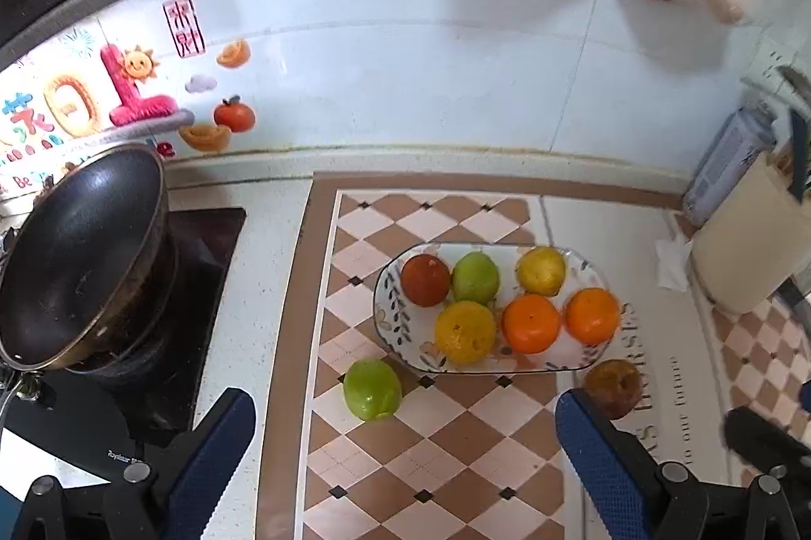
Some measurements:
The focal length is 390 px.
Which is the far one, the green fruit or the black wok? Format: JSON
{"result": "black wok"}
Edge to edge, how wide is the green fruit? Give it in cm. Roughly is fine. Format: JSON
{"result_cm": 6}
Between the brown-red apple and the oval patterned plate, which is further from where the shot was taken? Format: JSON
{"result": "oval patterned plate"}
Find the real distance, not the image one, between the black wok at (81, 263) and the green fruit at (373, 389). Give it in cm. Roughly is fine. Format: JSON
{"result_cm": 44}
